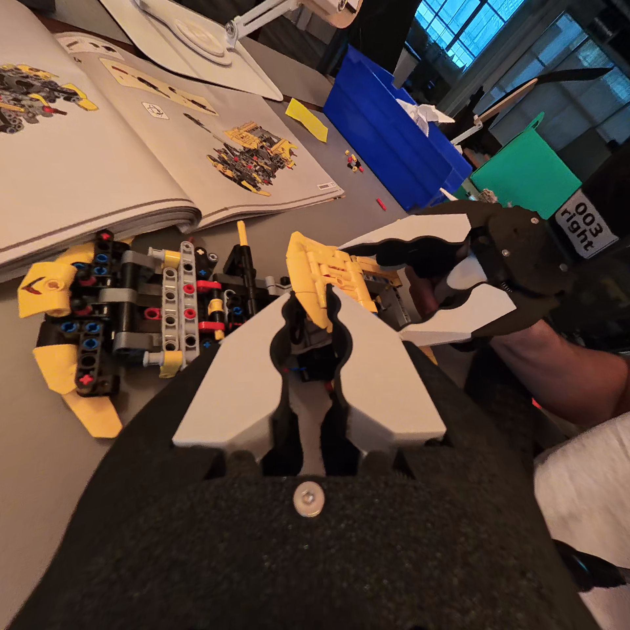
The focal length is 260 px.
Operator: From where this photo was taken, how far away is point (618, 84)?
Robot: ~4.336m.
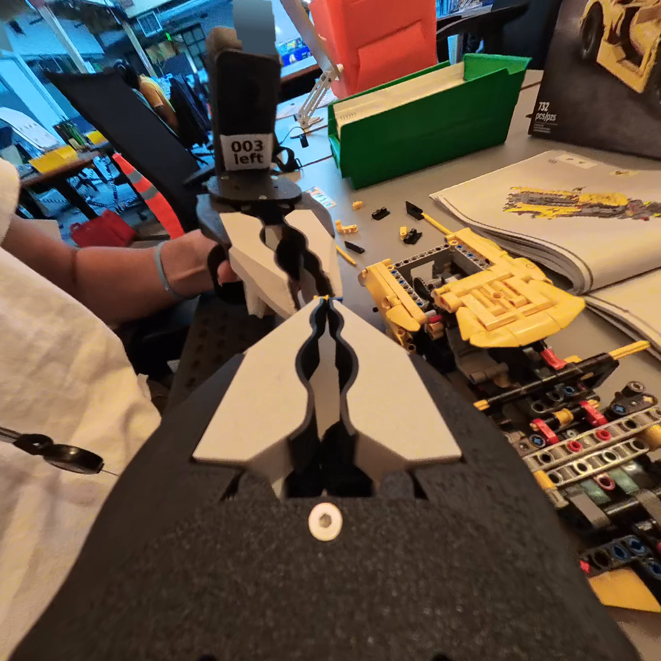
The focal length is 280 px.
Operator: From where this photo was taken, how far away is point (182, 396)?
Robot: ~0.249m.
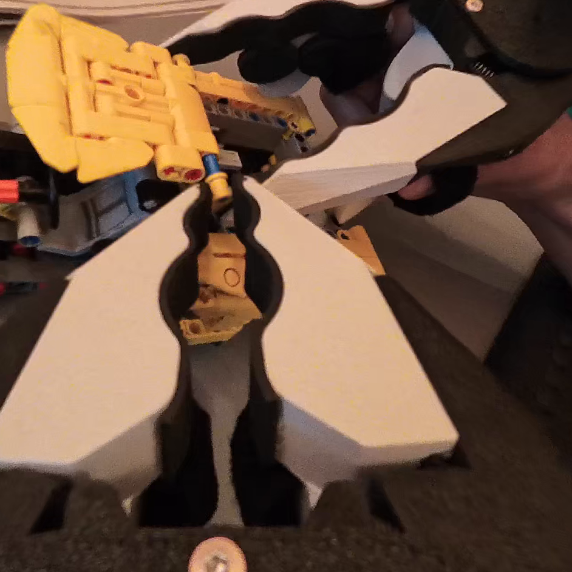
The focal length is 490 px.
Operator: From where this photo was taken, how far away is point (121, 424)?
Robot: ~0.068m.
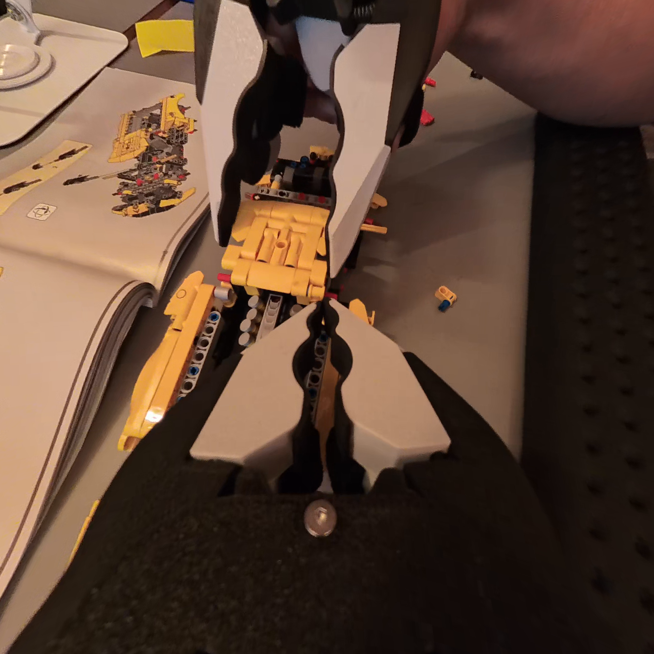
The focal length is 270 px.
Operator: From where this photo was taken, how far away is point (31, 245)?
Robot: ~0.206m.
